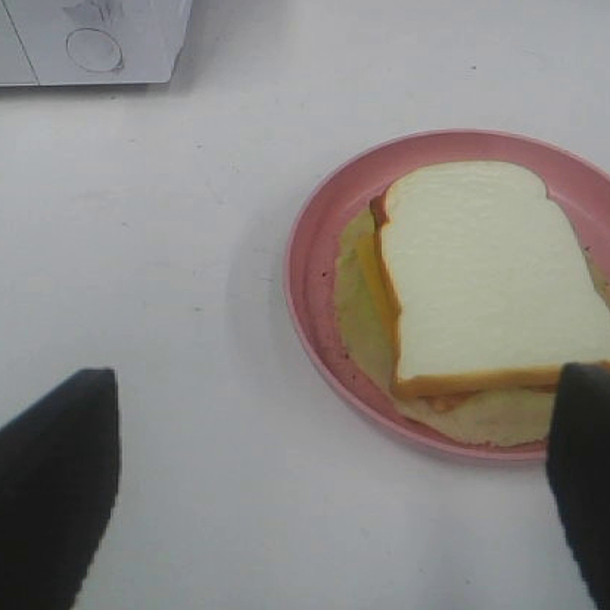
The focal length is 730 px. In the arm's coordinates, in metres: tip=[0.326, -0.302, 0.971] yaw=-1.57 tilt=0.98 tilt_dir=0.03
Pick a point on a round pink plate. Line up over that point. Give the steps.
Round pink plate: at (318, 236)
Spot straight below the gripper: below the image
Error right in the image ≈ -0.012 m
Error up in the image ≈ 0.201 m
Image right, in the arm's axes = (cos(yaw), sin(yaw)) = (cos(-1.57), sin(-1.57)) = (0.001, -1.000)
Image up, in the arm's axes = (-sin(yaw), cos(yaw)) = (1.000, 0.001)
Move = error right × image right + error up × image up = -0.012 × (0.001, -1.000) + 0.201 × (1.000, 0.001) = (0.201, 0.012) m
New position = tip + move = (0.326, -0.302) + (0.201, 0.012) = (0.527, -0.290) m
Distance to move = √(0.201² + 0.012²) = 0.201 m
Lined up to begin with (within 0.02 m)? 0.201 ≥ 0.02, so no
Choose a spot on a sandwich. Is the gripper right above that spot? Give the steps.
Sandwich: at (491, 279)
Spot straight below the gripper: below the image
Error right in the image ≈ 0.074 m
Error up in the image ≈ 0.144 m
Image right, in the arm's axes = (cos(yaw), sin(yaw)) = (cos(-1.57), sin(-1.57)) = (0.001, -1.000)
Image up, in the arm's axes = (-sin(yaw), cos(yaw)) = (1.000, 0.001)
Move = error right × image right + error up × image up = 0.074 × (0.001, -1.000) + 0.144 × (1.000, 0.001) = (0.144, -0.074) m
New position = tip + move = (0.326, -0.302) + (0.144, -0.074) = (0.470, -0.376) m
Distance to move = √(0.144² + (-0.074)²) = 0.162 m
Lined up (within 0.02 m)? 0.162 ≥ 0.02, so no
